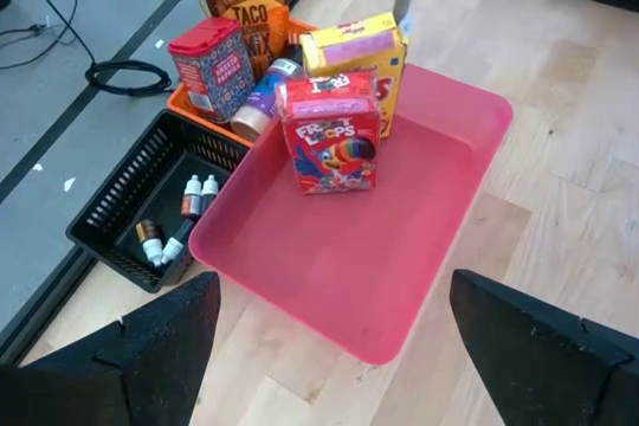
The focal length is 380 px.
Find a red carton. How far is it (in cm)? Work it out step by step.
Position in the image: (329, 107)
Edges: (285, 140), (381, 128)
Span in the image = √((381 - 285)² + (140 - 128)²) = 97 px
Physical span ≈ 7.2 cm
Distance from the camera = focal length · physical span / span in the image = 380 · 7.2 / 97 = 28.2 cm
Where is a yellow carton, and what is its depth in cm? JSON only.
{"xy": [362, 45], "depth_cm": 29.1}
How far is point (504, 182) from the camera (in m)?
0.370
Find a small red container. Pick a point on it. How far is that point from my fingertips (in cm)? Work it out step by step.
Where the fingertips would meet: pixel (332, 283), depth ≈ 11.0 cm
Small red container: pixel (207, 51), depth ≈ 34.5 cm
Ahead = object depth - fingertip depth = 34.5 - 11.0 = 23.5 cm
Right of the fingertips ≈ -9.0 cm
Down from the fingertips ≈ -16.9 cm
Total distance = √(ahead² + right² + down²) = √(23.5² + (-9.0)² + (-16.9)²) = 30.3 cm
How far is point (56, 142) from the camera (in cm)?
151.2
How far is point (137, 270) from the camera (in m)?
0.344
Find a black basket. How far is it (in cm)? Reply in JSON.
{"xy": [176, 153], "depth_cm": 41.3}
